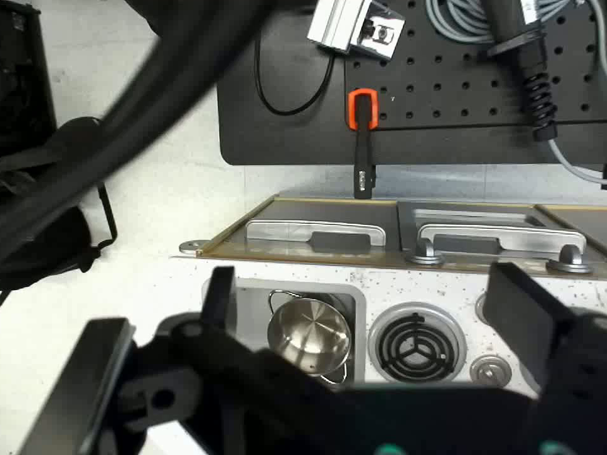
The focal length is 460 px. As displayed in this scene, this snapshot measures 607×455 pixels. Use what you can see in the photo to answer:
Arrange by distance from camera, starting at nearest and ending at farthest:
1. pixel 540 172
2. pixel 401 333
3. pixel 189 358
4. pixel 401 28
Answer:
pixel 189 358 → pixel 401 28 → pixel 401 333 → pixel 540 172

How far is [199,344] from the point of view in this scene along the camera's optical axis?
0.107 meters

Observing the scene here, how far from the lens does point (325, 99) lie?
0.496 metres

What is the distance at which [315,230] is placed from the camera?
2.705 feet

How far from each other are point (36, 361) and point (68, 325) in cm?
23.5

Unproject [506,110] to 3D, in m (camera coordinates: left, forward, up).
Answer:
(-0.195, 0.454, 0.113)

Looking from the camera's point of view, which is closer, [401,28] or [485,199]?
[401,28]

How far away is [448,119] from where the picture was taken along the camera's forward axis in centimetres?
46.9

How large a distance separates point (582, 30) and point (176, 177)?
1.123 m

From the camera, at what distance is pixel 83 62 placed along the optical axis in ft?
4.369

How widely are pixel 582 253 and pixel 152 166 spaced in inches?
43.80

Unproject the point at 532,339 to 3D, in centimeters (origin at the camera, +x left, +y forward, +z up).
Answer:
(-6.6, 13.7, -3.3)

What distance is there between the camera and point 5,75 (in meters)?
1.203

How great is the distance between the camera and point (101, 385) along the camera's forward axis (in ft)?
0.300

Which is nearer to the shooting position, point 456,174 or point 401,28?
point 401,28

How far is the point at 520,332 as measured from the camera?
0.471 feet

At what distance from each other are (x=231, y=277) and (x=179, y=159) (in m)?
1.263

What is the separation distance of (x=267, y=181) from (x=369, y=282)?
2.255 ft

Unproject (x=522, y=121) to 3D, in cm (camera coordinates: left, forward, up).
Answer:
(-21.0, 45.4, 10.2)

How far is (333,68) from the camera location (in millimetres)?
488

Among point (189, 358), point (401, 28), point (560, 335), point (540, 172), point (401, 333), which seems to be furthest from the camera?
point (540, 172)

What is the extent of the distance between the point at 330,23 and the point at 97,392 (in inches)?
17.21

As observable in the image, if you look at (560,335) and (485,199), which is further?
(485,199)
